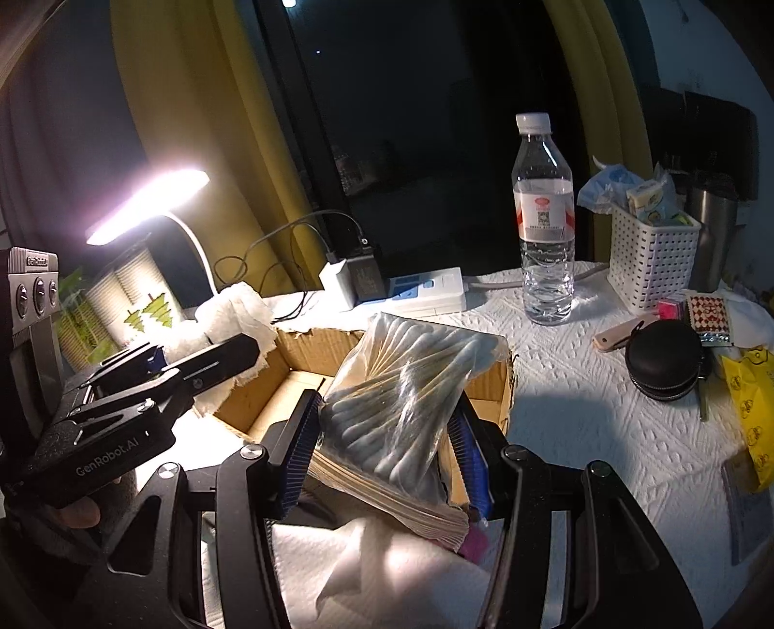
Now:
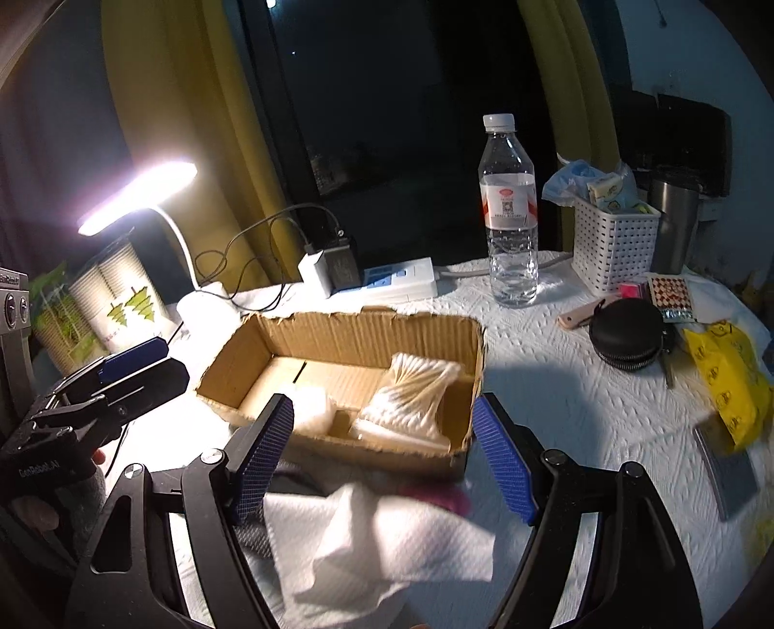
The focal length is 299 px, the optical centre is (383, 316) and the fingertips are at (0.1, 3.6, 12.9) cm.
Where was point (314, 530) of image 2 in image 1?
[322, 564]
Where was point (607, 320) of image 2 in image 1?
[645, 344]
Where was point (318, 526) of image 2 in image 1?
[327, 559]
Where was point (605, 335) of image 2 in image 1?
[642, 362]
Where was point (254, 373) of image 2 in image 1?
[271, 386]
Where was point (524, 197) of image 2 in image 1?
[561, 207]
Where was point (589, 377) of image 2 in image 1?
[622, 406]
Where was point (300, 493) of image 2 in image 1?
[311, 525]
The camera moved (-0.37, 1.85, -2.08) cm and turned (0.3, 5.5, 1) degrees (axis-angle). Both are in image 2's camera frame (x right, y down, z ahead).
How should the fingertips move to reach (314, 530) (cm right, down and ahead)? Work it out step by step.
Match in image 1: (322, 564)
Lens distortion: too large to triangulate
Estimated depth ≈ 14.9 cm
Right of the camera ≈ -4.4 cm
Down from the camera ≈ 13.6 cm
Offset = (right, down, depth) - fingertips = (-4.4, 13.6, 14.9) - (0.1, 3.6, 12.9) = (-4.5, 10.0, 2.0) cm
Between the fingers? no
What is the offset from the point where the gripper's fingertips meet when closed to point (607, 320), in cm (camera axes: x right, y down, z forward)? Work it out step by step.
Match in image 1: (645, 344)
Lens distortion: too large to triangulate
Estimated depth ≈ 23.1 cm
Right of the camera ≈ 22.0 cm
Down from the camera ≈ 0.4 cm
Offset = (right, down, depth) - fingertips = (22.0, 0.4, 23.1) - (0.1, 3.6, 12.9) = (21.9, -3.2, 10.2) cm
Between the fingers? no
